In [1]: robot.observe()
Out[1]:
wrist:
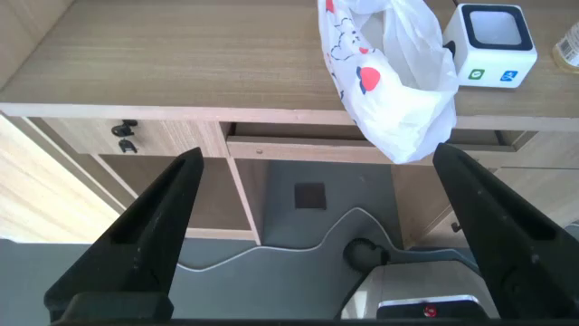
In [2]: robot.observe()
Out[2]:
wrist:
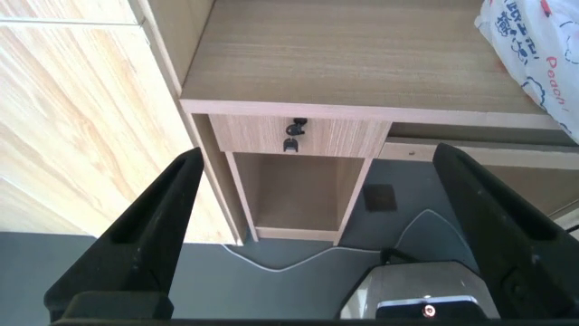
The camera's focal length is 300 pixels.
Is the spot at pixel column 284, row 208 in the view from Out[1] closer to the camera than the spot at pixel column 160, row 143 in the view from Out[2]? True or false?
false

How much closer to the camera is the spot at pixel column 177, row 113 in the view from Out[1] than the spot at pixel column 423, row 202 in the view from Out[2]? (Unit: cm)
67.7 cm

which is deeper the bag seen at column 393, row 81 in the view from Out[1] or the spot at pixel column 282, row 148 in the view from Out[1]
the spot at pixel column 282, row 148 in the view from Out[1]

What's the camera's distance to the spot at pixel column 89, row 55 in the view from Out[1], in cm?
approx. 48.0 cm

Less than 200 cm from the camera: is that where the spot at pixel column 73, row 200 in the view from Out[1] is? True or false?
true

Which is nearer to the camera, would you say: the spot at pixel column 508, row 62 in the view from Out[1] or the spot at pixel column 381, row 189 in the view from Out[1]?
the spot at pixel column 508, row 62 in the view from Out[1]

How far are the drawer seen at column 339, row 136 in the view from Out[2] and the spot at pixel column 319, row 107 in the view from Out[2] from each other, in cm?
approx. 9.1 cm

